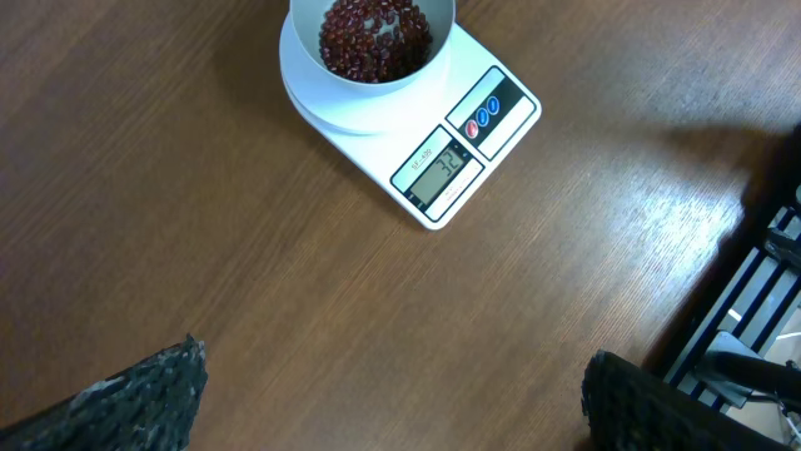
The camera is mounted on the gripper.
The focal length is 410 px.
- the scale at [429, 135] lateral side relative to the gripper: right
- the scale at [429, 135] forward distance from tips along the gripper's pointing direction: 0.280 meters
